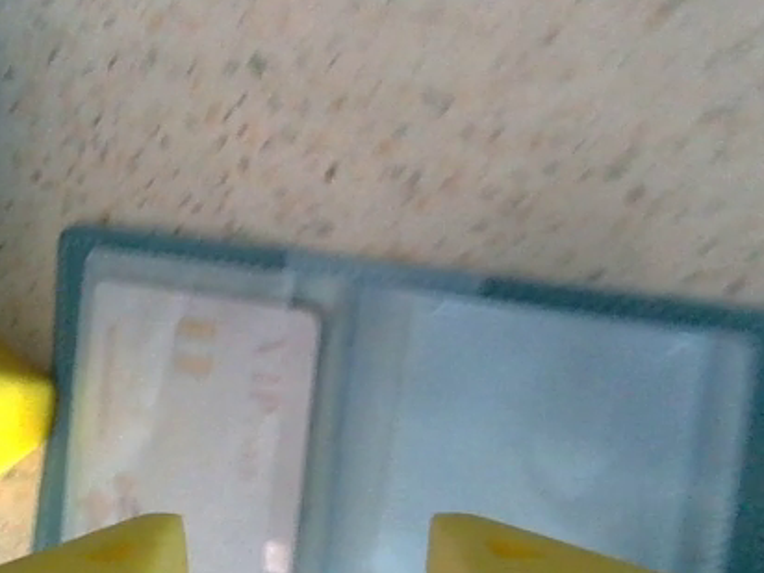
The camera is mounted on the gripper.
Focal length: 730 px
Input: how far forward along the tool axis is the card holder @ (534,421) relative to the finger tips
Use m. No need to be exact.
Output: about 0.05 m
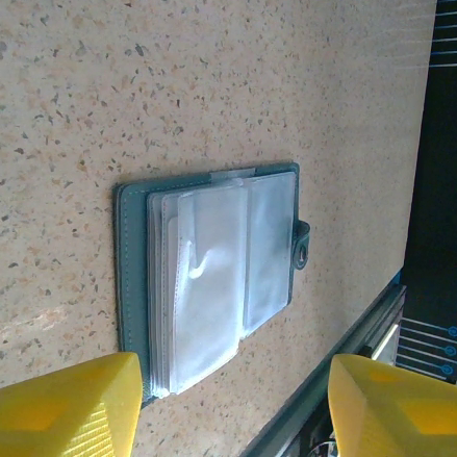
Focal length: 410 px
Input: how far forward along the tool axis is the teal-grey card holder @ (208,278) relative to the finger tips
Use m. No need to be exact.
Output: about 0.09 m
